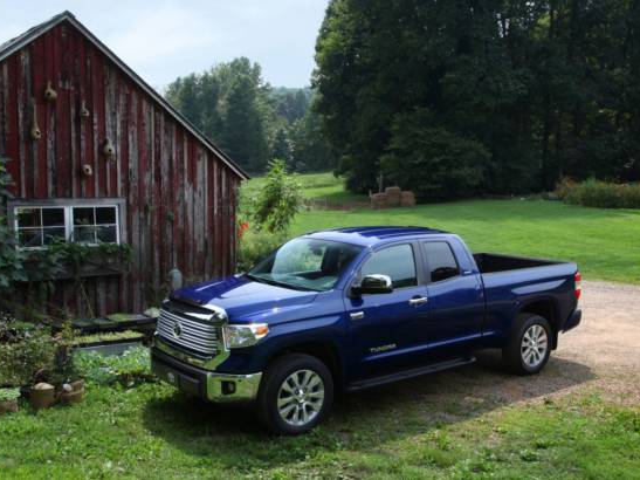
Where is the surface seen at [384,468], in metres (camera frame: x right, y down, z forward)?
(0.56, 1.97, 5.85)

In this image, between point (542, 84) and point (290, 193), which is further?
point (542, 84)

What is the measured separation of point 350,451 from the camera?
629cm

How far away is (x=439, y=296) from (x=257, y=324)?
2.39 m

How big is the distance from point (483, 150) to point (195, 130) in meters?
31.0

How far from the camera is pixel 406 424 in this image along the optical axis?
7.03 meters

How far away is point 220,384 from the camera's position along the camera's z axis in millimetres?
6436

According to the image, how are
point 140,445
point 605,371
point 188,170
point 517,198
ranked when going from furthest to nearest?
point 517,198 > point 188,170 > point 605,371 > point 140,445

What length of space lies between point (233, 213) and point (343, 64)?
38.0 m

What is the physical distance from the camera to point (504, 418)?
23.5ft

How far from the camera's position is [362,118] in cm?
4657

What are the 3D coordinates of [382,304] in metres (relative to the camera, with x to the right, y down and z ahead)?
(0.67, 0.70, 7.32)

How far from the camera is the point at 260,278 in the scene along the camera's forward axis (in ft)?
25.7

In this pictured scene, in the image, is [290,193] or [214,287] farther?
[290,193]

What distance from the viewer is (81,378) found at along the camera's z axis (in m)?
7.62

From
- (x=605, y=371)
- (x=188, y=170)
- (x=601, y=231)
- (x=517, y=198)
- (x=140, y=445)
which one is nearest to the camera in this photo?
(x=140, y=445)

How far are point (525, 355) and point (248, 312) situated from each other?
13.4 feet

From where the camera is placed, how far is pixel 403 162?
138ft

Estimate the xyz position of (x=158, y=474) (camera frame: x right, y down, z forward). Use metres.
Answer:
(-1.32, 1.92, 5.66)

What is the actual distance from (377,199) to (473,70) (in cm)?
1106

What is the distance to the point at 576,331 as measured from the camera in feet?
37.5

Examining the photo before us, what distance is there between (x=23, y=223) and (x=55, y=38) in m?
3.17

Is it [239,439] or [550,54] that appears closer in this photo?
[239,439]
